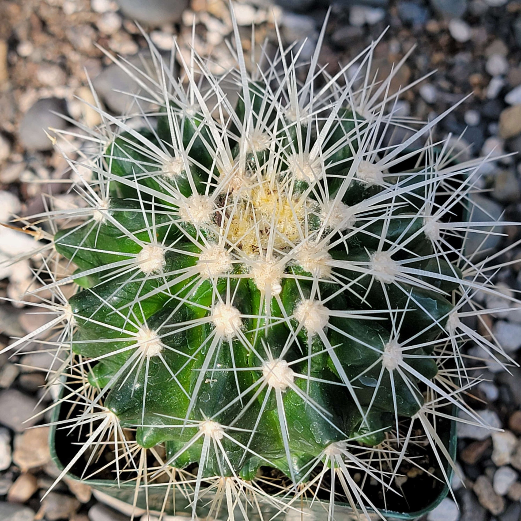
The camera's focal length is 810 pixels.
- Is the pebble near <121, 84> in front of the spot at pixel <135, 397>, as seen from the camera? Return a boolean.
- false
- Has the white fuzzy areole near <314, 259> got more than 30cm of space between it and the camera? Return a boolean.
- false
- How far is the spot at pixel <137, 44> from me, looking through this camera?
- Close to 29.7cm.
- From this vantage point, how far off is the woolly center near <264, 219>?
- The depth is 17.2cm.
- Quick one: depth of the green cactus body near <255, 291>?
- Roughly 17.0cm from the viewpoint.
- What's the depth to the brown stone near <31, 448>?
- That's 24.4cm.
